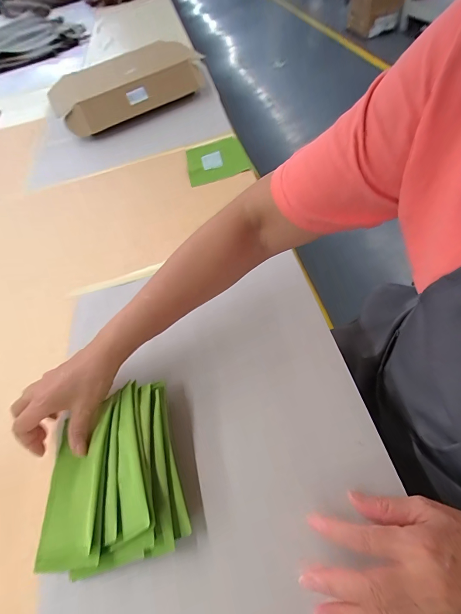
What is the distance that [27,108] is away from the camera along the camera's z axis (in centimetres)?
104.5

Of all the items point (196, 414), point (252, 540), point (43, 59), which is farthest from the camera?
point (43, 59)

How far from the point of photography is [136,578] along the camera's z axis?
312mm

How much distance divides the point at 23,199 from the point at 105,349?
620 millimetres

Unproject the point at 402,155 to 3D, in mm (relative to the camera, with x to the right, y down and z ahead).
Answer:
(127, -112, 236)

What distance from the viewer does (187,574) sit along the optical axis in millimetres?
315

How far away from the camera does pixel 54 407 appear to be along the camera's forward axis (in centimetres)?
34.8

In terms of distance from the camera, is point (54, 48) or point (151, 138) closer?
point (151, 138)

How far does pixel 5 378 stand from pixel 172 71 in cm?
83.7

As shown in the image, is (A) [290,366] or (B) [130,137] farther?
(B) [130,137]

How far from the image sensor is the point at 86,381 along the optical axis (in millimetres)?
348

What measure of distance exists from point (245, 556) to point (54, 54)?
1.88 m

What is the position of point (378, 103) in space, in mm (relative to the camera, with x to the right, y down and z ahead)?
(111, -153, 239)

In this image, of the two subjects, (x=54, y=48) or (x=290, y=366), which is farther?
(x=54, y=48)

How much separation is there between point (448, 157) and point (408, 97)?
0.163 feet

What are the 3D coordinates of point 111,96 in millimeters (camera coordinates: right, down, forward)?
(-294, -524, 793)

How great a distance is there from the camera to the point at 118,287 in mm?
524

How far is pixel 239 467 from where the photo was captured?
357 mm

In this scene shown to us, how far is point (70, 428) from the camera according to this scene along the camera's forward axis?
1.163 ft

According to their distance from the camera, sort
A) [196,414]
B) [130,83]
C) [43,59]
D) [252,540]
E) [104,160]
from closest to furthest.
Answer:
[252,540] → [196,414] → [130,83] → [104,160] → [43,59]

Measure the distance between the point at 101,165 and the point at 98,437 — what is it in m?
0.81

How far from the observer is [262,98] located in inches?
91.06

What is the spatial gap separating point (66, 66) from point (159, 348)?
1619 millimetres
